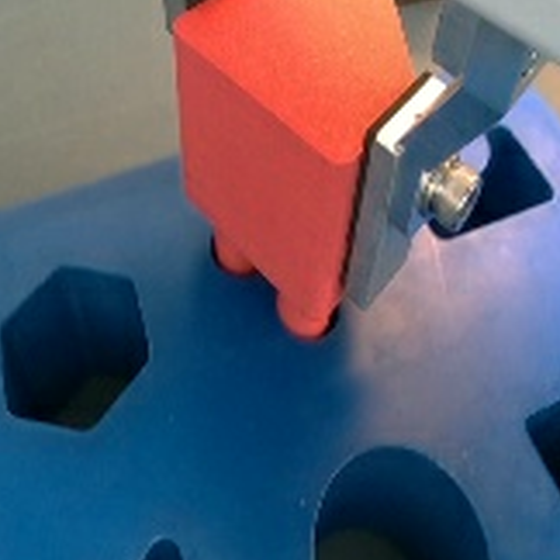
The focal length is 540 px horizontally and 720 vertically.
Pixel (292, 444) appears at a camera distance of 141 millimeters.
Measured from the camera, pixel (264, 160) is 122 millimeters away.
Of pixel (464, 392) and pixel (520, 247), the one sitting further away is pixel (520, 247).
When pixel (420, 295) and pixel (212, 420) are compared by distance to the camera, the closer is pixel (212, 420).
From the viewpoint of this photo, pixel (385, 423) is 147 millimeters away.
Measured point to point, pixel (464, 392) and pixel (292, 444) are 51 millimeters apart.
